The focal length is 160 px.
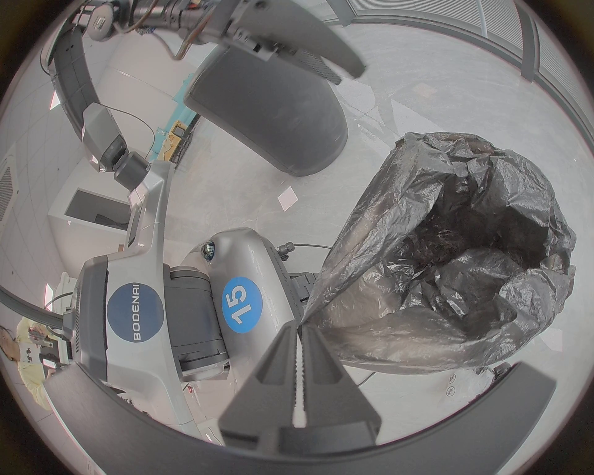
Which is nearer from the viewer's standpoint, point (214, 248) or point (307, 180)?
point (214, 248)

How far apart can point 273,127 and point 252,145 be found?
0.332 ft

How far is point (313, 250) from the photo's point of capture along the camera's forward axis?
494 mm

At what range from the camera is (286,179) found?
24.64 inches

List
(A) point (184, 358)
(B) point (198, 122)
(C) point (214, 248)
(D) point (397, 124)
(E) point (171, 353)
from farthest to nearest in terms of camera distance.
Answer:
1. (B) point (198, 122)
2. (D) point (397, 124)
3. (C) point (214, 248)
4. (A) point (184, 358)
5. (E) point (171, 353)

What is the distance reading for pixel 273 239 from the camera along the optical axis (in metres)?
0.61

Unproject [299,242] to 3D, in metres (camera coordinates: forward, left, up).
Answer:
(0.532, -0.010, -0.014)

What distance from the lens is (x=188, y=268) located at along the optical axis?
0.935 ft

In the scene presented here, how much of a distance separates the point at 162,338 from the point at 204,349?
92 millimetres

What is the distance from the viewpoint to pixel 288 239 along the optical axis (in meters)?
0.56

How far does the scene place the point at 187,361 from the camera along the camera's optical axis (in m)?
0.17

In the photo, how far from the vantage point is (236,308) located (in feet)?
0.86

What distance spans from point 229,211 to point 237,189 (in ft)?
0.42

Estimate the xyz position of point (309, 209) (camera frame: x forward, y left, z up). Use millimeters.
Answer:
(535, -43, 94)

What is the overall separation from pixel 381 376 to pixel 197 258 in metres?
0.57

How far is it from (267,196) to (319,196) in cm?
25.4

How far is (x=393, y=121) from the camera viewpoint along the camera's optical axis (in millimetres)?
408

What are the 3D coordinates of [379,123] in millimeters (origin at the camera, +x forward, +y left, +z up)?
(435, -280, 386)

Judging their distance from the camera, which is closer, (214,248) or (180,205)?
(214,248)

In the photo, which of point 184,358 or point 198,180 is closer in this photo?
point 184,358

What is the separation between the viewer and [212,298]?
0.30 meters

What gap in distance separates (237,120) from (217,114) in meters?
0.05

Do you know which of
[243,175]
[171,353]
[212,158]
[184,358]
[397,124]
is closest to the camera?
[171,353]
